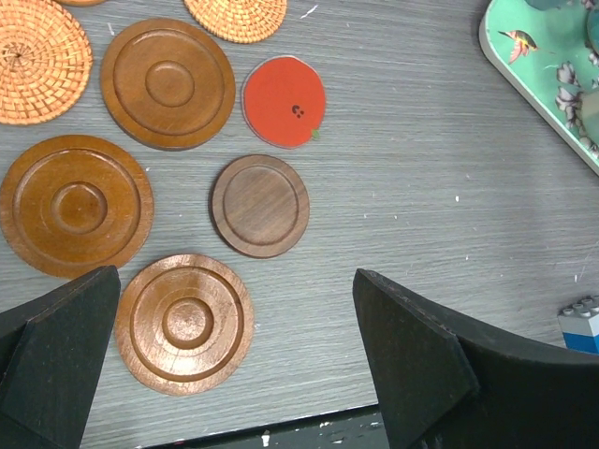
How far the fingers are from the glossy amber-brown coaster at (x=185, y=309) (mm)? Reply in plain English.
=> Close to 182 mm.
Does the grooved brown coaster at (x=167, y=77) appear on the left or right relative to the tool tip? Reply in plain English.
=> The answer is left.
